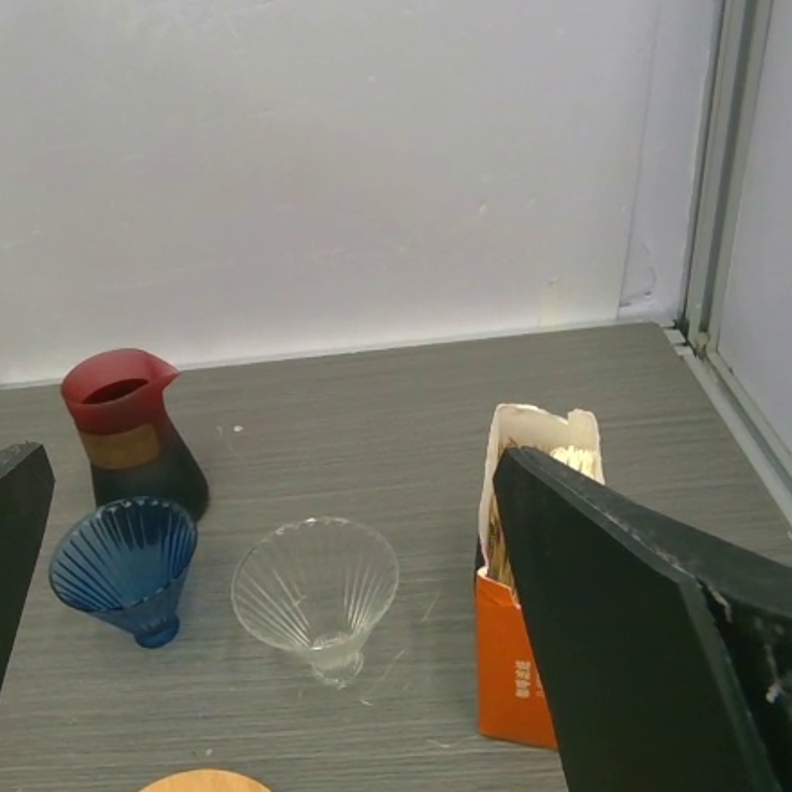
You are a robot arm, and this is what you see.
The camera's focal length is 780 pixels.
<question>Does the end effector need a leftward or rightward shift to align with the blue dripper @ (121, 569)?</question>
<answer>Confirmed: left.</answer>
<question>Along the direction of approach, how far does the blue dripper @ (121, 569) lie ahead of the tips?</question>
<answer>About 5.8 in.</answer>
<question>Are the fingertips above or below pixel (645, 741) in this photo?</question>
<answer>In the photo, the fingertips are above pixel (645, 741).</answer>
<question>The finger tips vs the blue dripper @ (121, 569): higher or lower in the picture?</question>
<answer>In the picture, the finger tips appear higher than the blue dripper @ (121, 569).</answer>
